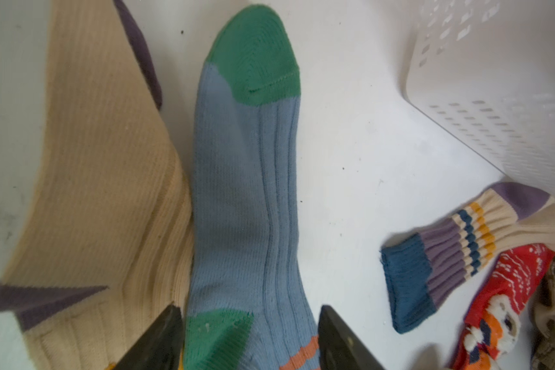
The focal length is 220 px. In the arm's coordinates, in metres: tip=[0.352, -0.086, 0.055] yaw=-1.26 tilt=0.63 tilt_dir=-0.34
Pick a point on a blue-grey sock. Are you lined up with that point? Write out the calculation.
Blue-grey sock: at (243, 188)
Where the gripper would land, going straight down: (220, 279)
Gap right in the picture ≈ 0.014 m
Gap up in the picture ≈ 0.054 m
Picture right, in the arm's axes = (cos(yaw), sin(yaw)) = (cos(-1.26), sin(-1.26)) = (0.306, -0.952)
Picture up, in the arm's axes = (-sin(yaw), cos(yaw)) = (0.952, 0.306)
Move = gap right × picture right + gap up × picture up = 0.014 × (0.306, -0.952) + 0.054 × (0.952, 0.306) = (0.056, 0.003) m
Goal = tip + move = (0.352, -0.086) + (0.056, 0.003) = (0.408, -0.083) m
Distance to move = √(0.056² + 0.003²) = 0.056 m
Lined up (within 0.02 m)? 0.056 ≥ 0.02, so no
